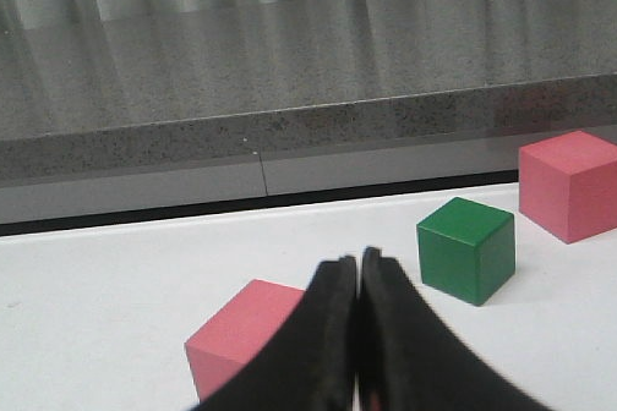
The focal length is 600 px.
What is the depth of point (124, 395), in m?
0.369
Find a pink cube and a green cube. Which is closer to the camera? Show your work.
Pink cube: at (574, 174), depth ~ 43.4 cm
Green cube: at (467, 237), depth ~ 39.2 cm
Compare the depths: 39.2 < 43.4
Closer to the camera: green cube
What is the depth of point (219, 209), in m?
0.576
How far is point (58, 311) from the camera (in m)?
0.456
